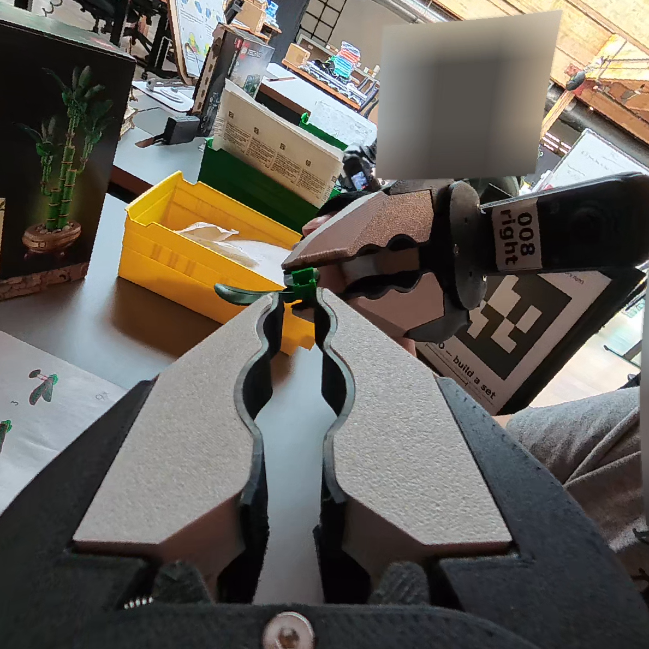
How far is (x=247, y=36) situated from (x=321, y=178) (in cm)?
61.8

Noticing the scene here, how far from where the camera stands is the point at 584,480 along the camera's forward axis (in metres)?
0.352

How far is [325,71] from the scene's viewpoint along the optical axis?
419.9cm

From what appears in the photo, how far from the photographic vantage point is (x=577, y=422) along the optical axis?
385 mm

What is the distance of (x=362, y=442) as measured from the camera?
0.080m

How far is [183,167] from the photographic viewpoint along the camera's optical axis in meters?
0.967

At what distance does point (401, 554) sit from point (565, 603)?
0.83 inches

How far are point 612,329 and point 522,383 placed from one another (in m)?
4.895

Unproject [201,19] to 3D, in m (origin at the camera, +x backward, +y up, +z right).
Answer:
(-1.253, 0.866, -0.354)

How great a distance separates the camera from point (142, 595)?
0.191 feet

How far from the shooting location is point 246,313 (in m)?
0.118

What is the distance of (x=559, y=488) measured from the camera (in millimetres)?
73

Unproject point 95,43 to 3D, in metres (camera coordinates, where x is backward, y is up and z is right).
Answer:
(-0.396, 0.256, -0.210)

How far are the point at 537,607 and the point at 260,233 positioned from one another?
2.383 feet

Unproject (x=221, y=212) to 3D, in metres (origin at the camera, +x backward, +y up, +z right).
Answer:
(-0.728, 0.186, -0.174)

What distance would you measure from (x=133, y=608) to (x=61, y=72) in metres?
0.454

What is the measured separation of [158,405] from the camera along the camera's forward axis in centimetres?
8.7

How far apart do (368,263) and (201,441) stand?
0.616ft
